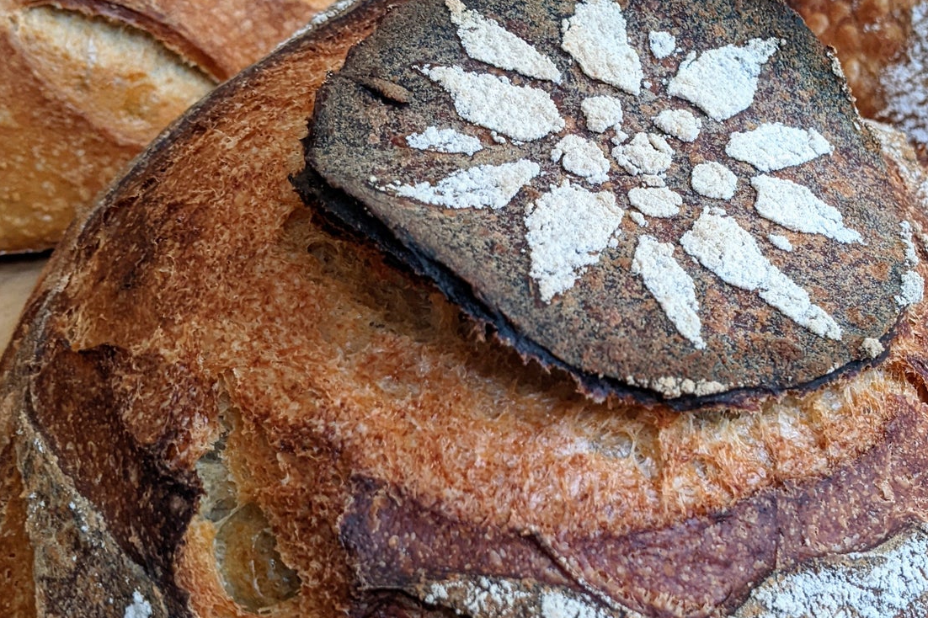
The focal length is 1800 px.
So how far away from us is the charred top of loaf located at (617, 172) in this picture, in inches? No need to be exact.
13 inches
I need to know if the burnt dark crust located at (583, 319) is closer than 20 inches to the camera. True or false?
True
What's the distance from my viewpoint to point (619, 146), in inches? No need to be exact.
14 inches
